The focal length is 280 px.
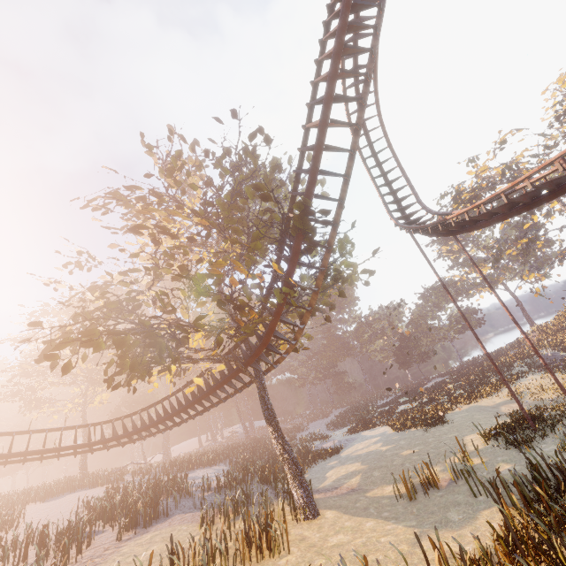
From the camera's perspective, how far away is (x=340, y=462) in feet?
68.4

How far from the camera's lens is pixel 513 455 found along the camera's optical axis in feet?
38.9

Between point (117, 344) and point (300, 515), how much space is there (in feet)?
33.8

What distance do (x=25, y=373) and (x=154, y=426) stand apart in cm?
2385

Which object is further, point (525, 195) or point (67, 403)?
point (67, 403)

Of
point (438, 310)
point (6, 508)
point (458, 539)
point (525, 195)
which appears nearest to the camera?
point (458, 539)

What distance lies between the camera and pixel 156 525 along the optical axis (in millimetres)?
13953

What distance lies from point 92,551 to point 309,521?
9140mm

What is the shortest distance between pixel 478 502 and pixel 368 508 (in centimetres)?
425

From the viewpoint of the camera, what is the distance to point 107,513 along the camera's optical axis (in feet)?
48.2

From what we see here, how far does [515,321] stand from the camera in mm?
14625

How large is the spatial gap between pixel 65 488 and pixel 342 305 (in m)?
54.2

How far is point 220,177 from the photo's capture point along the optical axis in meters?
12.0

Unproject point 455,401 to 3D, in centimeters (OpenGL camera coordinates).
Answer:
(1561, -1066, -2555)

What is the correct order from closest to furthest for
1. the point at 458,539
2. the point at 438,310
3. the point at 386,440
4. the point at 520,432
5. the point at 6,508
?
the point at 458,539 < the point at 520,432 < the point at 386,440 < the point at 6,508 < the point at 438,310

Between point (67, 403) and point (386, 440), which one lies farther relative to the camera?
point (67, 403)

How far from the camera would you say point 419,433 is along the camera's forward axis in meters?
20.2

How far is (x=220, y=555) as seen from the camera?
866 centimetres

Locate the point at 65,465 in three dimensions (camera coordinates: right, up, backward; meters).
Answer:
(-44.09, -37.09, -57.47)

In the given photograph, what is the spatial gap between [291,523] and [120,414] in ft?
151

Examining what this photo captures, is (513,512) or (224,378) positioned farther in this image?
(224,378)

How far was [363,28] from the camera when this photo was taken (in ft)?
34.1

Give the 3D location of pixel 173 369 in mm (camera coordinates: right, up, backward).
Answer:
(-6404, -5056, -16594)
